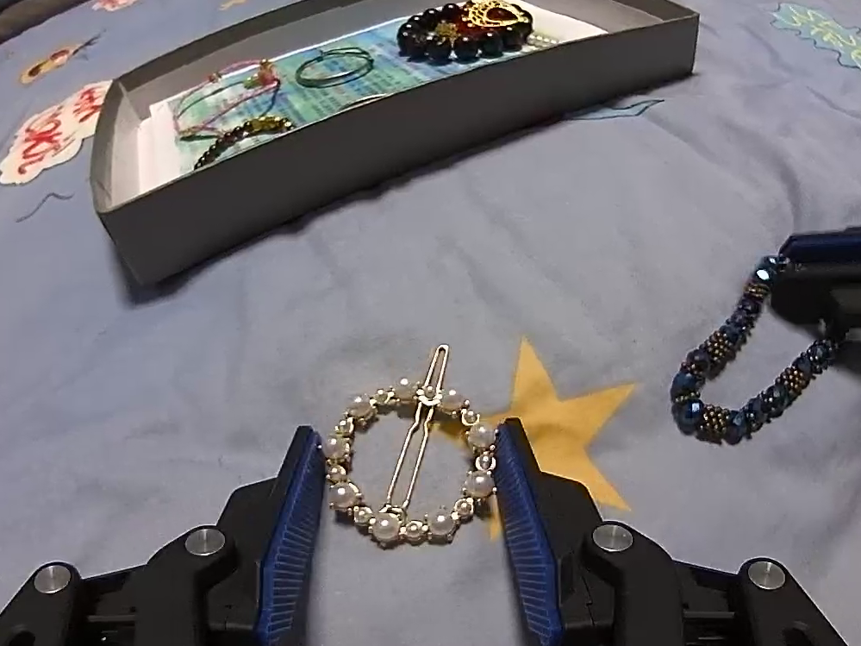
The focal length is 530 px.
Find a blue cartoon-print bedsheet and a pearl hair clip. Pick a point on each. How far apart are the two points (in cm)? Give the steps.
Blue cartoon-print bedsheet: pixel (633, 212), depth ≈ 16.6 cm
Pearl hair clip: pixel (384, 523), depth ≈ 10.7 cm
Gap across the image ≈ 11.2 cm
Depth gap = 16.6 − 10.7 = 5.9 cm
Total distance = √(gap across the image² + depth gap²) = √(11.2² + 5.9²) = 12.7 cm
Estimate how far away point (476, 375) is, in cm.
13.3
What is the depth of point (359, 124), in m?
0.179
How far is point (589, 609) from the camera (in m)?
0.065
